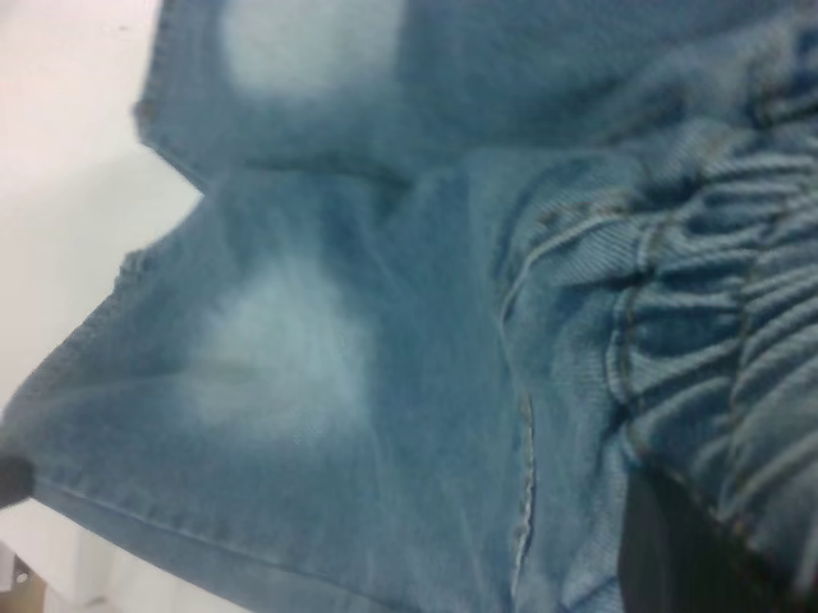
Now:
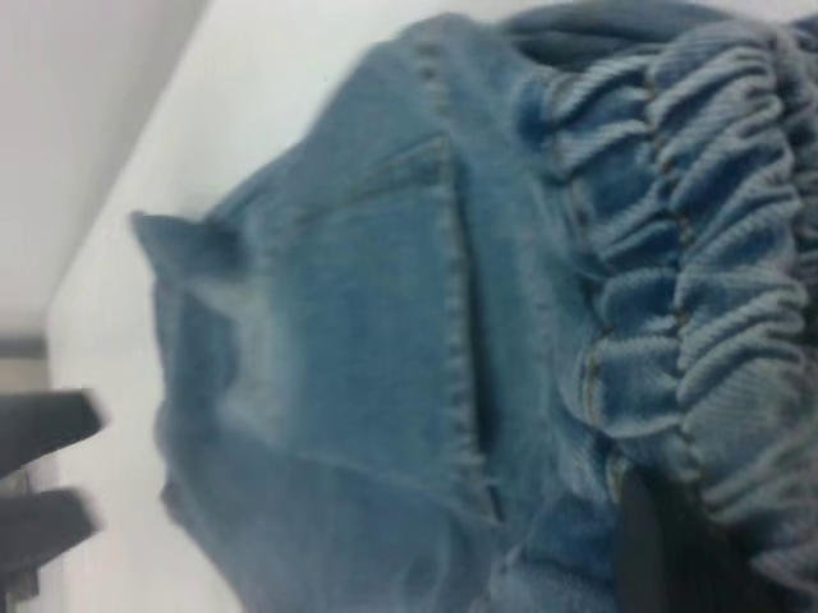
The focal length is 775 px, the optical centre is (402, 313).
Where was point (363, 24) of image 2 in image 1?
out of view
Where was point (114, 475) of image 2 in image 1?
[78, 138]
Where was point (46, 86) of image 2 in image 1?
out of view
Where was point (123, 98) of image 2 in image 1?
out of view
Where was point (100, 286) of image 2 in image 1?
out of view
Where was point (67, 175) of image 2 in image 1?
out of view
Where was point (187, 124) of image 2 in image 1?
out of view
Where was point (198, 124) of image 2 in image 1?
out of view
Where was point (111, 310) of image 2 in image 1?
out of view
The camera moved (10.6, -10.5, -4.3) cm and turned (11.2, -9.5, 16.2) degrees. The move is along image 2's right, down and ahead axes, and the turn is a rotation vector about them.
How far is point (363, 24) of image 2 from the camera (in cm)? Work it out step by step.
Same point in image 1: out of view, so can't triangulate
Depth by eye ≈ 34.5 cm
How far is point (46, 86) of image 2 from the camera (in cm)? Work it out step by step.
Same point in image 1: out of view, so can't triangulate
Depth by eye ≈ 59.7 cm
